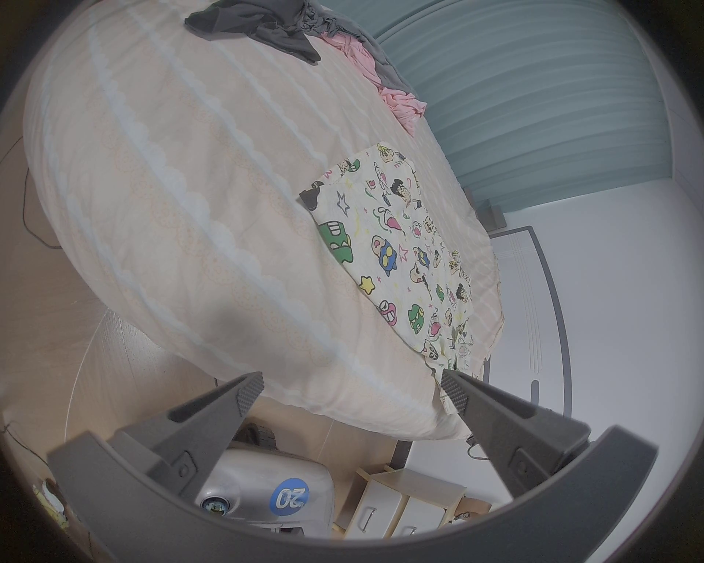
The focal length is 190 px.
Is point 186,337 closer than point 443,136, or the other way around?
point 186,337

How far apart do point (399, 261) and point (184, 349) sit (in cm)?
27.4

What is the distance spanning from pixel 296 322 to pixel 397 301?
0.468 ft

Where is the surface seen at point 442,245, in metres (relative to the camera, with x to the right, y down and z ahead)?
(0.243, -0.096, 0.467)

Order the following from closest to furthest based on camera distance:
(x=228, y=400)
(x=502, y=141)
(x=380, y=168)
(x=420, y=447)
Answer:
1. (x=228, y=400)
2. (x=380, y=168)
3. (x=420, y=447)
4. (x=502, y=141)

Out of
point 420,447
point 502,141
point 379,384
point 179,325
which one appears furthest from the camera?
point 502,141

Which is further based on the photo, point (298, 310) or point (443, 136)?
point (443, 136)

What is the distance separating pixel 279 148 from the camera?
164mm

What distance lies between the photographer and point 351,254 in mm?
198

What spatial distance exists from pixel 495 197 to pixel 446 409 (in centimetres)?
185.7

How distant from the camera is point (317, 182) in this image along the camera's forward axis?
19.1 cm

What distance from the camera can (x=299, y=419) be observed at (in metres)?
0.55

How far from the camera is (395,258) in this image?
25.5 cm

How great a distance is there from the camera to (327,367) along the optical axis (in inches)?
6.93

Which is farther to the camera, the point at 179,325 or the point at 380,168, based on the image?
the point at 380,168

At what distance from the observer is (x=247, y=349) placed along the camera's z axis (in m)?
0.14

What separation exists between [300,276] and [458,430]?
645 mm

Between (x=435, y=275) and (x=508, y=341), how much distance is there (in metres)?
0.88

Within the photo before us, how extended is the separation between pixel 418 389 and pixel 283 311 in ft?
0.89

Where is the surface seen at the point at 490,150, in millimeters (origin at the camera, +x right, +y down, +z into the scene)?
(1075, -1012, 1071)

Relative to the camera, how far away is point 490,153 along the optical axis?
3.571ft

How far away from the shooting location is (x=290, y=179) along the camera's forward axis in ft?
0.56

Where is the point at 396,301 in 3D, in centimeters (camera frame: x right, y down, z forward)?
(6.0, 2.7, 24.7)
